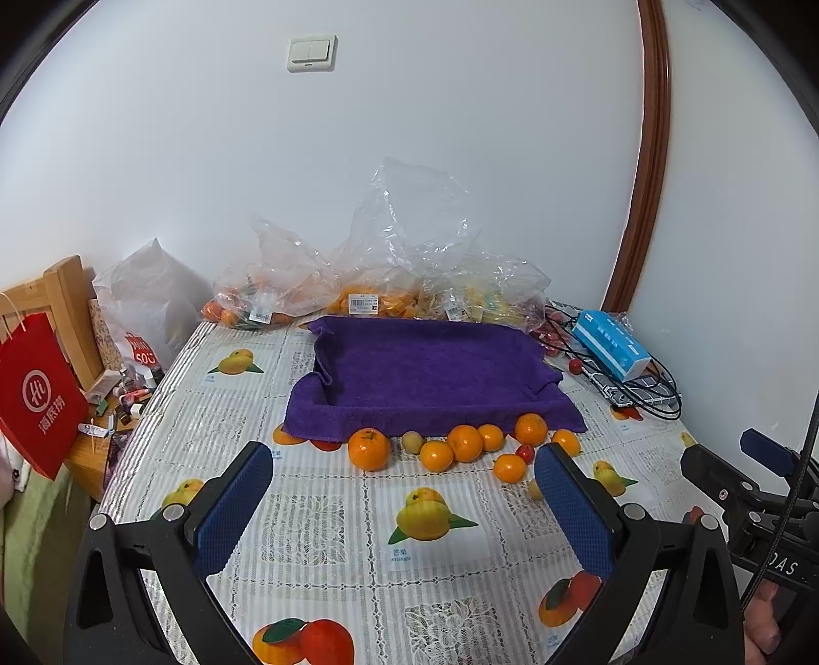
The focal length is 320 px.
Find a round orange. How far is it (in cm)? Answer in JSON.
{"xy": [368, 446], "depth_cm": 30.2}
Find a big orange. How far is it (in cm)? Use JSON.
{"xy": [465, 439], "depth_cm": 32.6}
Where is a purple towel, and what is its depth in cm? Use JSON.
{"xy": [396, 377], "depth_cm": 44.4}
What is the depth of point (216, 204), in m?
0.52
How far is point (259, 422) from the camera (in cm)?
34.8
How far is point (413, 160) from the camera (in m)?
0.53
